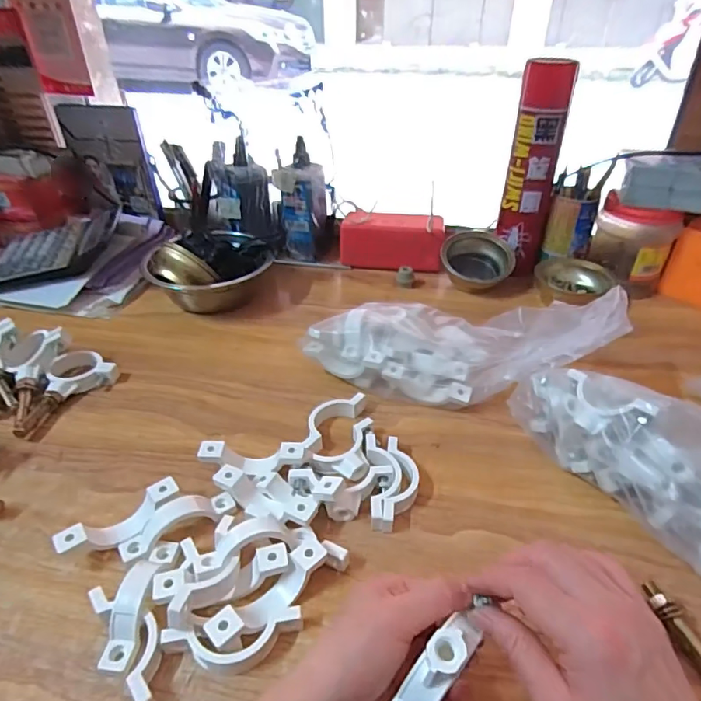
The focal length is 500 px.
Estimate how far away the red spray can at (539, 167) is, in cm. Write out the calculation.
Edge pixels: (560, 58), (515, 275)
Actual size ≈ 29.5 cm
Size in pixels = sqrt((560 - 515)^2 + (275 - 58)^2) = 222 px
Depth = focal length * actual size / size in pixels = 500 * 29.5 / 222 = 66.4 cm
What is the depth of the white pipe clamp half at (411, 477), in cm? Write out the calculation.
Edge pixels: (390, 436), (392, 525)
Actual size ≈ 7.5 cm
Size in pixels = sqrt((392 - 390)^2 + (525 - 436)^2) = 89 px
Depth = focal length * actual size / size in pixels = 500 * 7.5 / 89 = 42.1 cm
